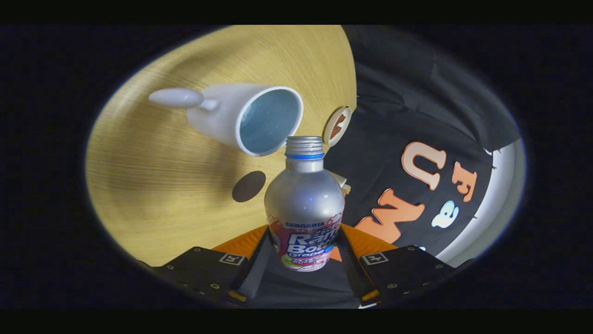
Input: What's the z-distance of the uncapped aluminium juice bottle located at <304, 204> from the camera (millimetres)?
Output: 98
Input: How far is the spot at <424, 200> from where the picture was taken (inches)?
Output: 24.2
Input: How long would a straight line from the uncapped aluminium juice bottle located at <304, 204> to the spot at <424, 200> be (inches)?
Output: 35.2
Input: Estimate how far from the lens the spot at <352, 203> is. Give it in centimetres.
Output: 74.2
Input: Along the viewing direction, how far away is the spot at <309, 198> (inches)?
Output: 3.9
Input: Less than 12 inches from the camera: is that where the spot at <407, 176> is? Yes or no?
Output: no
